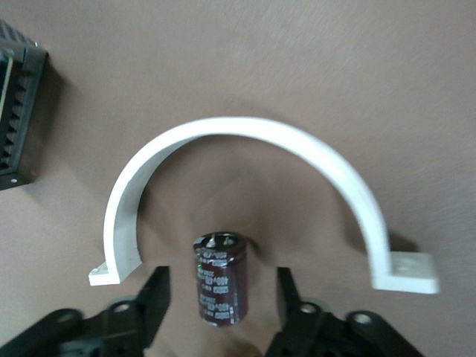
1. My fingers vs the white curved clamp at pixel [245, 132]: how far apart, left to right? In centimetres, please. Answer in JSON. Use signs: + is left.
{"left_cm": -1.3}
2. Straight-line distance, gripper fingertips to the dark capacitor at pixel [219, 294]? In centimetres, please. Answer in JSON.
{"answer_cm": 1.5}
